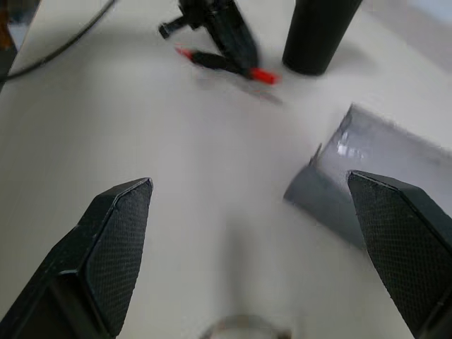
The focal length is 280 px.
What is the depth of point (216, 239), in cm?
18.8
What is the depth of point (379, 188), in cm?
8.2
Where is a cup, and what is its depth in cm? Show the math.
Position in the image: (318, 32)
Edge pixels: (289, 26), (341, 39)
Size in the image = √((341 − 289)² + (39 − 26)²) = 54 px
True size ≈ 6.2 cm
Depth = focal length × true size / size in the image = 280 × 6.2 / 54 = 32.1 cm
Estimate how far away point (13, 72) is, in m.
0.278
